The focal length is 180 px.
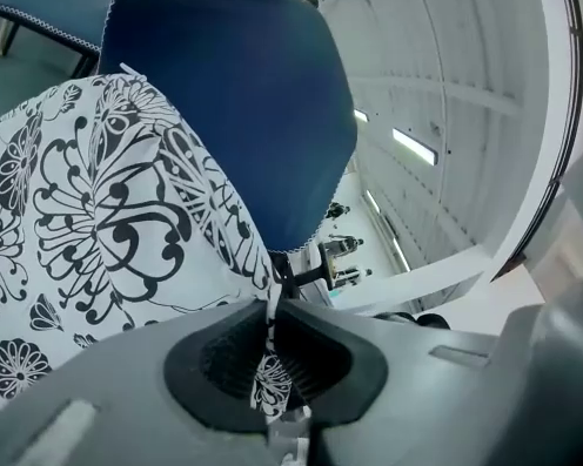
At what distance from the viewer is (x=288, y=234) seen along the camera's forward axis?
32.0 cm

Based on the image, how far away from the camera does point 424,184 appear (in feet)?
9.53

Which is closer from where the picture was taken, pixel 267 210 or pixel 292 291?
pixel 267 210

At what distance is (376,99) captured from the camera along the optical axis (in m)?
3.17

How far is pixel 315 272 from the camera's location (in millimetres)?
839

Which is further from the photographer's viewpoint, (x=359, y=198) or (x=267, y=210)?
(x=359, y=198)

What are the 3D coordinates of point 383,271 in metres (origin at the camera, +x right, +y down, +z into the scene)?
(2.473, 1.056, 4.598)

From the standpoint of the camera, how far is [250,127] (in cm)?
20.8

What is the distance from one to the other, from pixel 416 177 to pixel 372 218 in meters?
2.13

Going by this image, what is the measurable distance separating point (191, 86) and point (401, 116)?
386.5 centimetres

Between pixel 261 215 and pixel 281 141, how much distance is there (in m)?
0.12

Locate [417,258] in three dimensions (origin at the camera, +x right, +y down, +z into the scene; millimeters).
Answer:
(3029, 659, 3922)

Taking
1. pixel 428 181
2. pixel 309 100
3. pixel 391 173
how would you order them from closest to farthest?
pixel 309 100 < pixel 428 181 < pixel 391 173

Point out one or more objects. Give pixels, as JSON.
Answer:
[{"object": "cloth", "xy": [86, 224]}]

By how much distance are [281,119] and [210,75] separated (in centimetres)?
10.9

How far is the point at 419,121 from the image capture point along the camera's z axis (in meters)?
2.27

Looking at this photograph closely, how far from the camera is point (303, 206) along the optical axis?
305 mm

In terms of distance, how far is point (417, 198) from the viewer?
335.7 centimetres
